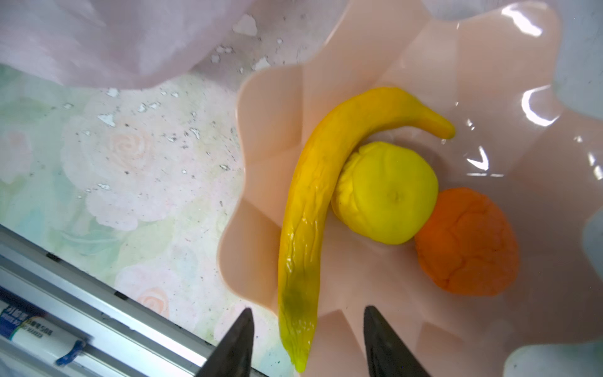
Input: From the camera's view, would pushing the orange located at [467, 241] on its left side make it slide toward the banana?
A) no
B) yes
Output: A) no
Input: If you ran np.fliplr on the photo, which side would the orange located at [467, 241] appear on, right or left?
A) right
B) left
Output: B) left
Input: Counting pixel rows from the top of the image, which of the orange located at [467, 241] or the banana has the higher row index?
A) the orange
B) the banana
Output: A) the orange
